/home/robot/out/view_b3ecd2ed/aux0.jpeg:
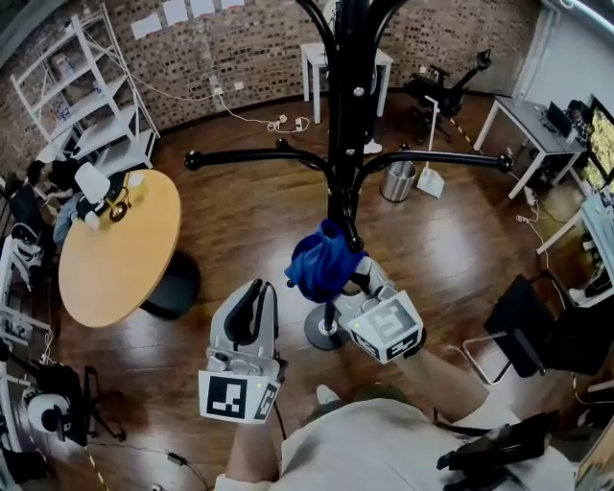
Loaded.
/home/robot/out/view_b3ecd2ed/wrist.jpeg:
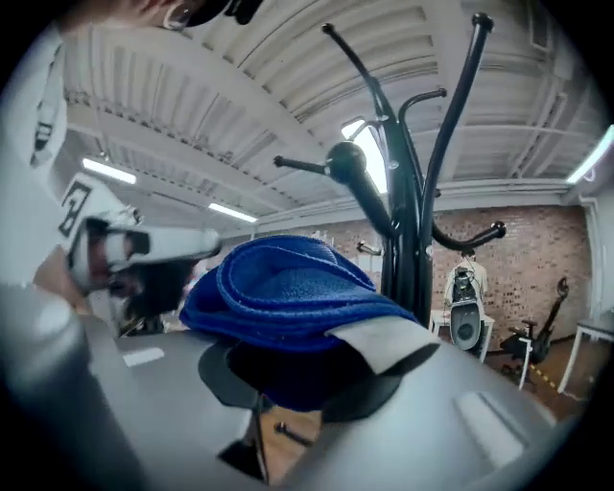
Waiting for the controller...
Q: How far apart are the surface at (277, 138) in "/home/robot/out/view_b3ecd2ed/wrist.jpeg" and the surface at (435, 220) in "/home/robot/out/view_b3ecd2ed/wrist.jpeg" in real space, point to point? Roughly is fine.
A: 2.6 meters
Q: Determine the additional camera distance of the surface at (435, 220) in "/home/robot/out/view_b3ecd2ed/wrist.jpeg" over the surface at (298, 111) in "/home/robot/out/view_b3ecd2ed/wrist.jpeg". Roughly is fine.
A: 0.5 meters
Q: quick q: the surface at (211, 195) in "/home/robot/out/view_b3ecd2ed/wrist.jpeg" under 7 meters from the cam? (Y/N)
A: Y
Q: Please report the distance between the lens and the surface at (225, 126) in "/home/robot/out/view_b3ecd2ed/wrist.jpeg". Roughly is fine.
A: 1.4 meters
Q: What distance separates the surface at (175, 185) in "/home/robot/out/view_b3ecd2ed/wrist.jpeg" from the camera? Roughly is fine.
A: 2.8 meters
